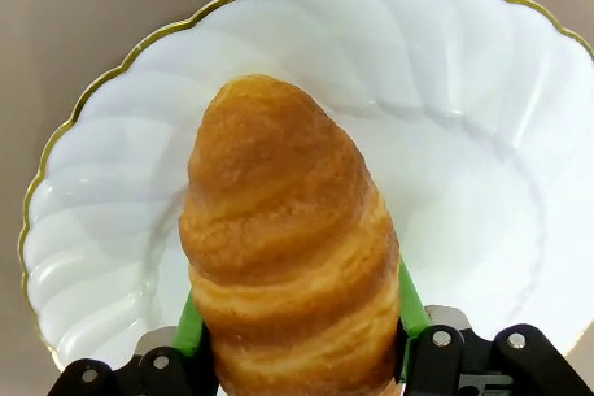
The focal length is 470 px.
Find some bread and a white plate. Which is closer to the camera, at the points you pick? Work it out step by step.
Bread: at (289, 239), depth ≈ 9.6 cm
White plate: at (483, 114), depth ≈ 12.2 cm
Compare the depths: 9.6 < 12.2
Closer to the camera: bread
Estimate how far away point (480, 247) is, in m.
0.148
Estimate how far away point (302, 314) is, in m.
0.100
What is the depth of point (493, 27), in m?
0.106
